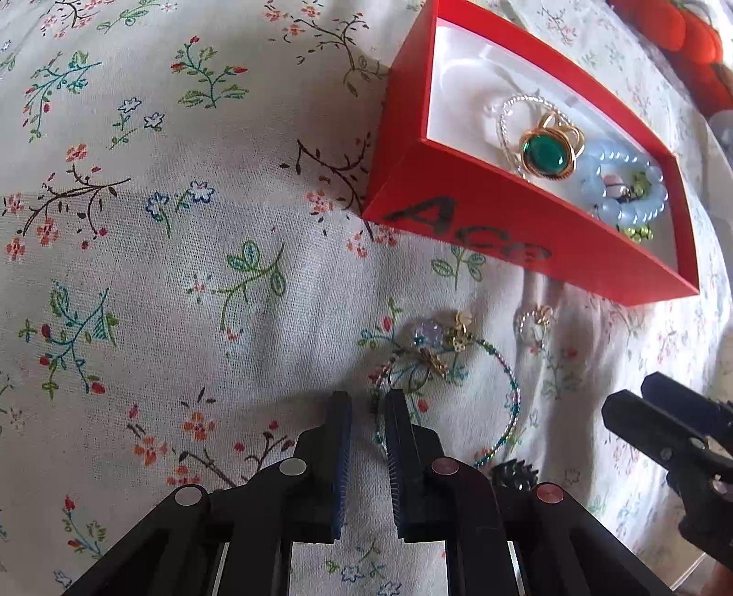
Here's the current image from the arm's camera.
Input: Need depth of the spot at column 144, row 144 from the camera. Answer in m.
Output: 0.094 m
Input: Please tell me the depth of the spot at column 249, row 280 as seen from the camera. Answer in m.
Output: 0.107 m
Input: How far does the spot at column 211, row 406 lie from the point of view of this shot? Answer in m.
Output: 0.099 m
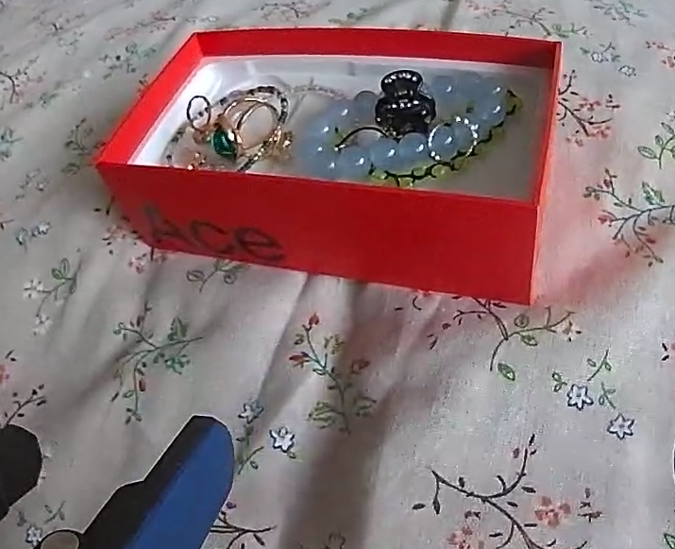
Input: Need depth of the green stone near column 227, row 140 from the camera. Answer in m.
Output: 0.225 m
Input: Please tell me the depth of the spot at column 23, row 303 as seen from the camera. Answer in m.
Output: 0.261 m
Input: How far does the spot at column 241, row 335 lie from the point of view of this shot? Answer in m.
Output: 0.232 m
